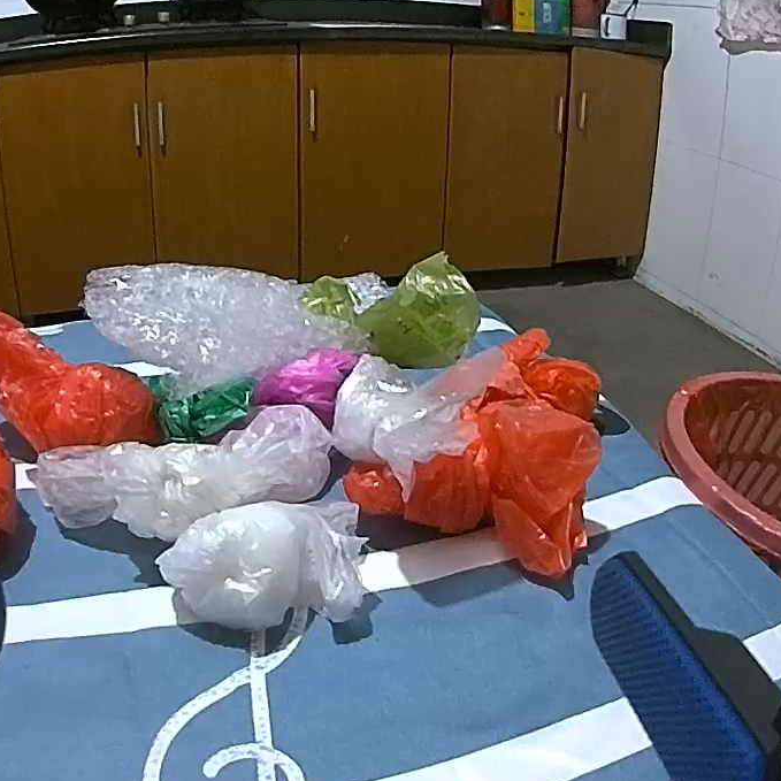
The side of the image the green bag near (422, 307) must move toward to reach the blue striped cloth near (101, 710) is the left.
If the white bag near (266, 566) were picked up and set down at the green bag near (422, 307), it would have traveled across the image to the right.
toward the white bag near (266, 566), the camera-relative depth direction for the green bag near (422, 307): closer
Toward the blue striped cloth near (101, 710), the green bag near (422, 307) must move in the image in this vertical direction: down.
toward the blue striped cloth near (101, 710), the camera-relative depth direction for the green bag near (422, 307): closer
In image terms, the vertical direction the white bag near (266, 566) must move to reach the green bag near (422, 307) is up.
